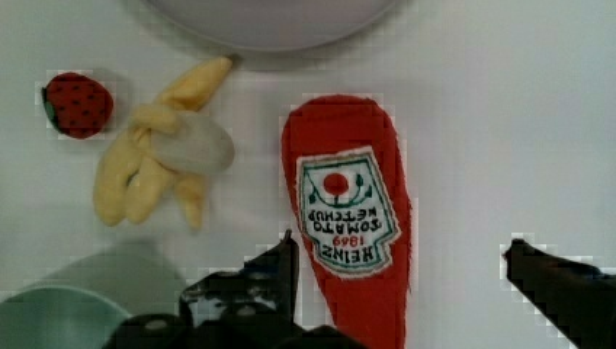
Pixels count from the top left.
[INFO] pixel x=272, y=118 z distance from camera: 0.295 metres.
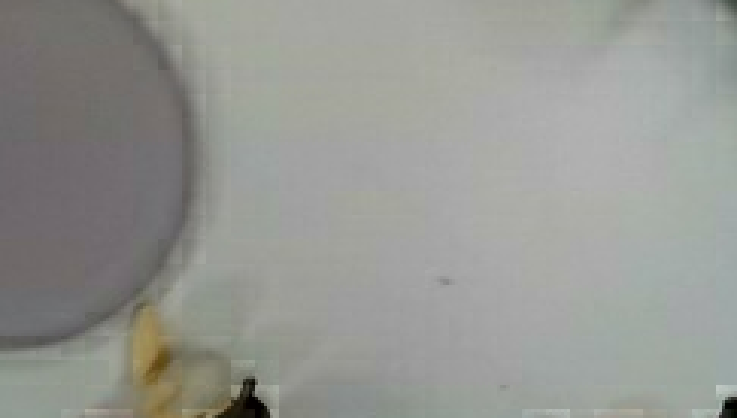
[INFO] pixel x=641, y=152 z distance from camera: 0.569 metres.
